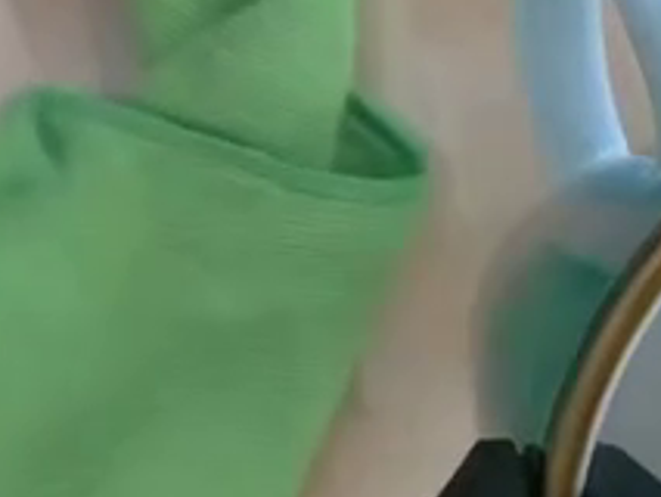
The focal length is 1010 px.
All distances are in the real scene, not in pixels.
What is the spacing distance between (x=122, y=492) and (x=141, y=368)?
28 millimetres

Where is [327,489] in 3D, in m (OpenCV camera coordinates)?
(0.000, 0.059, 0.246)

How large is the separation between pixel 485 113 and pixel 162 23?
0.074 metres

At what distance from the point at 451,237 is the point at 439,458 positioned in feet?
0.176

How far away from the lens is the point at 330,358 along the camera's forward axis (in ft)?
0.712

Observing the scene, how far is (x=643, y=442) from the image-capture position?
0.332 feet

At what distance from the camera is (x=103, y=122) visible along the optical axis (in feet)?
0.721

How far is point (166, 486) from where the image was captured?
0.226 meters

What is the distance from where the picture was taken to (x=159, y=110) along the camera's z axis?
219 mm

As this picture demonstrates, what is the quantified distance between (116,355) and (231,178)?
1.95 inches

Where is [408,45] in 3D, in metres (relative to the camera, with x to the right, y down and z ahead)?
(0.019, -0.047, 0.237)

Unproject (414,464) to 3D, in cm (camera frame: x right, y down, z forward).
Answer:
(2.1, 5.3, 24.3)

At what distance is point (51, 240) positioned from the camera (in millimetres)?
226

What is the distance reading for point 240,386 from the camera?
220 millimetres

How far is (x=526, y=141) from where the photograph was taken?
23.5 cm

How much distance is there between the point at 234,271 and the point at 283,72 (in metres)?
0.042

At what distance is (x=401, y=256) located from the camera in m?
0.216

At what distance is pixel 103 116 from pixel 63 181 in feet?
0.053
